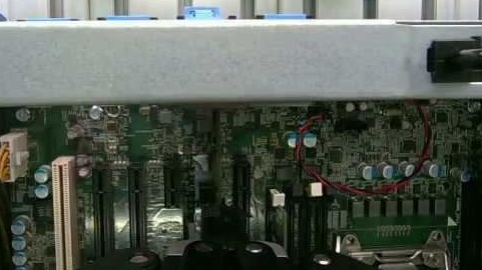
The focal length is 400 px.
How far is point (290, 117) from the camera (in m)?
0.235
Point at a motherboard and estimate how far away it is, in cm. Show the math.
Pixel: (147, 168)
Edge pixels: (10, 201), (461, 198)
Apparent size = √((461 − 10)² + (201 − 198)²) = 451 px
Real size ≈ 27.3 cm
Depth = focal length × real size / apparent size = 400 × 27.3 / 451 = 24.2 cm
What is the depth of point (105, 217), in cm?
23.2
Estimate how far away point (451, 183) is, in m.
0.242
